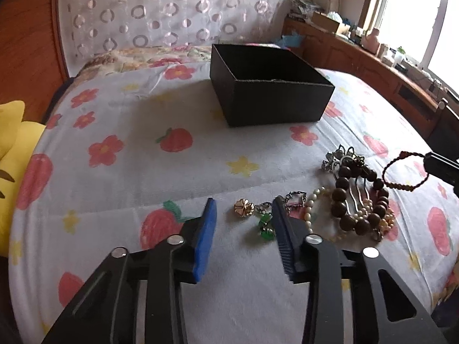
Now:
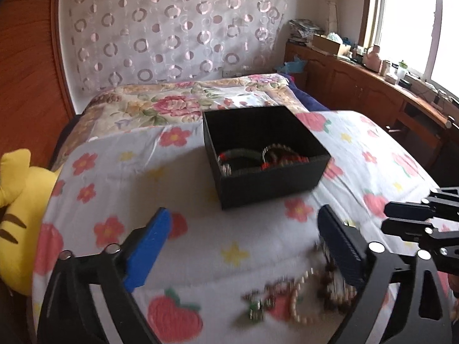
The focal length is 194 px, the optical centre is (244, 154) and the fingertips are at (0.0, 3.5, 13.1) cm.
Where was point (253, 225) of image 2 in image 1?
[260, 142]
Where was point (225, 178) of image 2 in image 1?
[239, 82]
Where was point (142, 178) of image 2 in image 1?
[146, 102]
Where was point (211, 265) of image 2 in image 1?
[218, 176]
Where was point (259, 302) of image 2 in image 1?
[271, 215]
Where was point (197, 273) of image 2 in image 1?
[202, 183]
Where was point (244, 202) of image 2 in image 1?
[251, 120]
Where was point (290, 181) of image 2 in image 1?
[297, 104]
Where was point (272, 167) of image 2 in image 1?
[283, 81]
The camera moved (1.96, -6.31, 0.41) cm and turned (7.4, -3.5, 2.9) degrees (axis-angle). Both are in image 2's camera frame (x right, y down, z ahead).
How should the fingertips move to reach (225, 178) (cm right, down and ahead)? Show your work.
In image 1: (239, 82)
Lens distortion: small
Corrected for the turn = (239, 82) rotated by (-7.4, 3.5, -2.9) degrees = (248, 109)
Shift in y = 109 - 178 = -69 px
Pixels from centre = 109 - 154 = -45 px
Depth = (focal length × move down - pixels from centre × move ahead) / shift = (194 × (-6.31) - (-45) × 0.41) / (-69) = (-1224.14 - (-18.45)) / (-69) = -1205.69 / (-69) = 17.5 cm
Right of the camera = (x - centre x) × depth / focal length = (225 - 244) × 17.5 / 194 = -1.7 cm
Down from the camera = (y - centre y) × depth / focal length = (178 - 154) × 17.5 / 194 = 2.2 cm
Offset = (right, down, depth) - fingertips = (-1.7, 2.2, 17.5) - (0.0, 3.5, 13.1) = (-1.7, -1.3, 4.4) cm
If I closed now, would that point be between the fingertips? no
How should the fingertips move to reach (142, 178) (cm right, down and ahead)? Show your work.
In image 1: (146, 102)
Lens distortion: too large to triangulate
Depth by eye ≈ 23.2 cm
Right of the camera ≈ -13.7 cm
Down from the camera ≈ 3.2 cm
Offset = (right, down, depth) - fingertips = (-13.7, 3.2, 23.2) - (0.0, 3.5, 13.1) = (-13.7, -0.3, 10.1) cm
If I closed now, would that point be between the fingertips? no
